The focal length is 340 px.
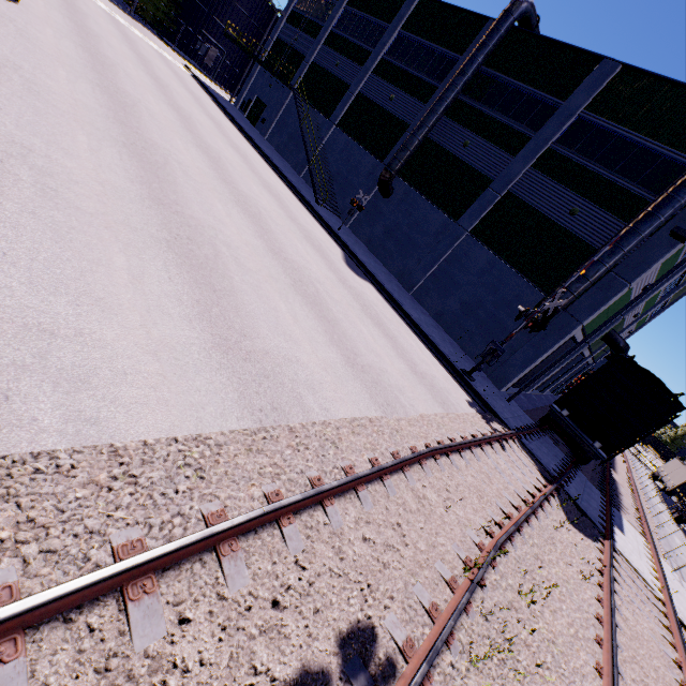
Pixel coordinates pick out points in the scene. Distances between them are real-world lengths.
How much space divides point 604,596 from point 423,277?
16897 mm

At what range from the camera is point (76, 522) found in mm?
2752

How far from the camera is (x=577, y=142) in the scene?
17.6m

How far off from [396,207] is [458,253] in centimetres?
602

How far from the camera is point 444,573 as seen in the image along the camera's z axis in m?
5.19

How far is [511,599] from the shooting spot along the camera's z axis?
5977 mm

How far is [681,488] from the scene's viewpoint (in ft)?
106

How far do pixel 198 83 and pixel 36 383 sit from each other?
41.4 metres

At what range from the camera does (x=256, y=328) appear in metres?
7.16

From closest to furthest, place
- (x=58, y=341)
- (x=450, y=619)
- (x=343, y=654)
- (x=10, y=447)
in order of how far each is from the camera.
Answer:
1. (x=10, y=447)
2. (x=343, y=654)
3. (x=58, y=341)
4. (x=450, y=619)

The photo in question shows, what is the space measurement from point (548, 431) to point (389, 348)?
12743 mm

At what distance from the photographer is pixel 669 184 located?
50.0ft

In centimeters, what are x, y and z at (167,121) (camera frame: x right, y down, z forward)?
(-764, -965, 1495)

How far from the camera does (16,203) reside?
17.2 ft

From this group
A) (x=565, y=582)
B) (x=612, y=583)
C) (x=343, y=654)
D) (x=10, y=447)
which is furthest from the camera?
(x=612, y=583)

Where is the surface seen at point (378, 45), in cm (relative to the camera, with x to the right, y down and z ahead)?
(275, -2276, 2625)

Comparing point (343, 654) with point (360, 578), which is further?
point (360, 578)

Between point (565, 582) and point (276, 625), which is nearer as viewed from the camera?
point (276, 625)

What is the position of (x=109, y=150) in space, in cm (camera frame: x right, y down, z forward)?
(-602, -497, 885)

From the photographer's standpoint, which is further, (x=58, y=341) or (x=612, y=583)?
(x=612, y=583)

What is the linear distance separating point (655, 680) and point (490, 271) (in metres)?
16.6

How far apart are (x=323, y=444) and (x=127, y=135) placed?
442 inches

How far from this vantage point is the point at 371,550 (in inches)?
182
